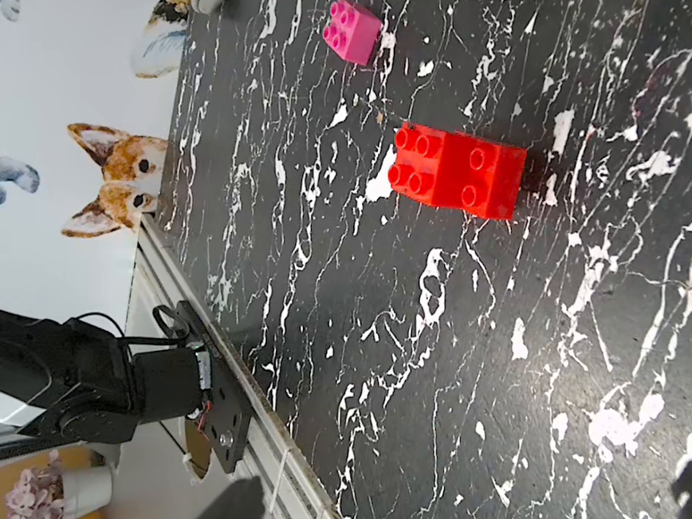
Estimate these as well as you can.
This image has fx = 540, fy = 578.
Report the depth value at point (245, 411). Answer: 20.9 in
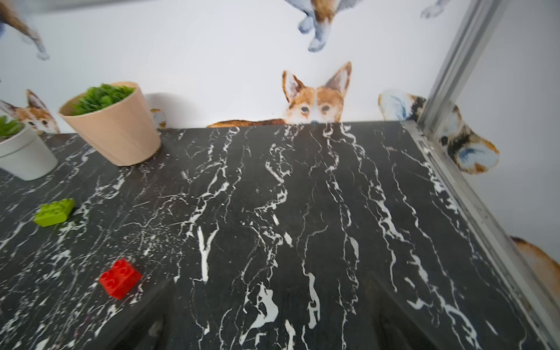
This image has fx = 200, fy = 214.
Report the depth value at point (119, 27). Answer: 16.1 in
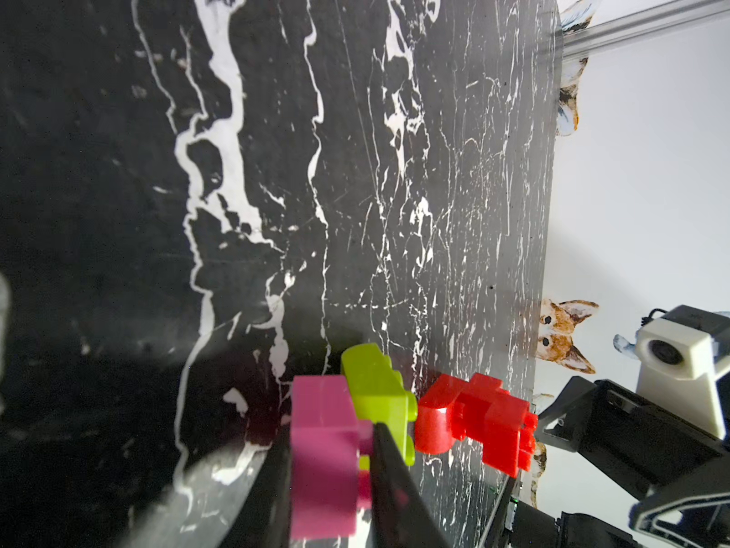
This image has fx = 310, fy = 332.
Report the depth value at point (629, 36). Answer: 24.9 in
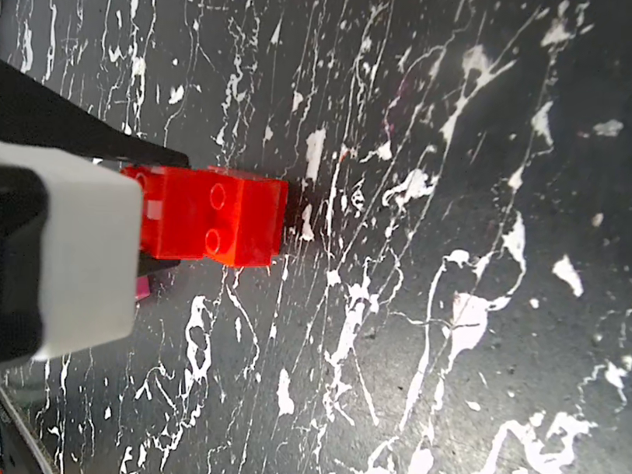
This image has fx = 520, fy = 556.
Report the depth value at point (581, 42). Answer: 5.9 in
